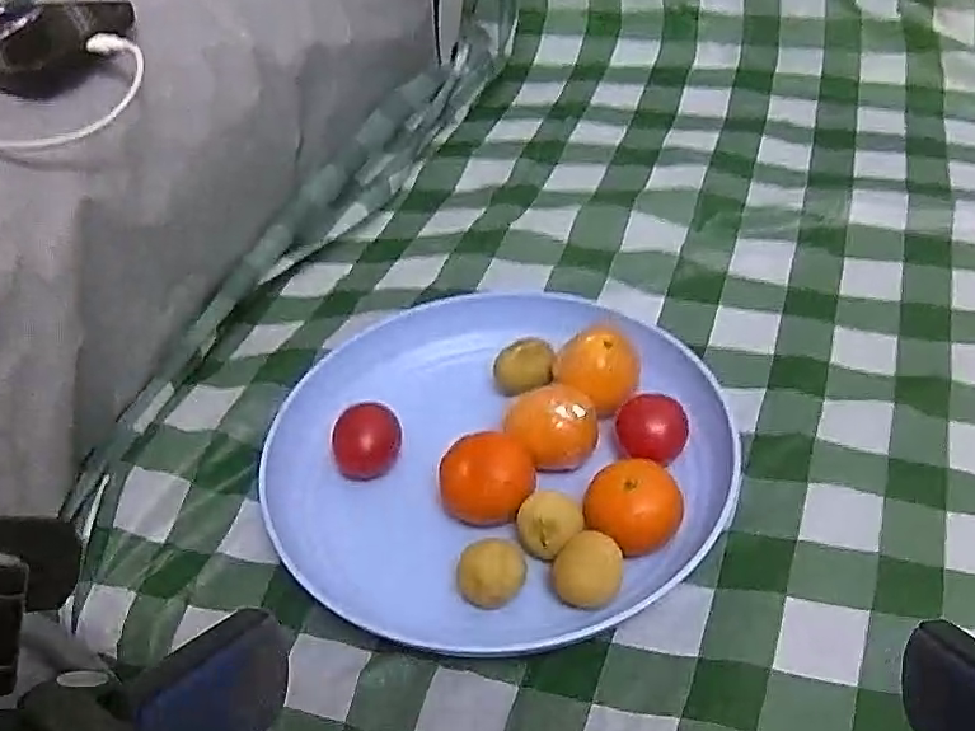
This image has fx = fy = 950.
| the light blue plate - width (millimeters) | 196 |
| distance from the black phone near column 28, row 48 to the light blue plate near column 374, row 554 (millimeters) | 296 |
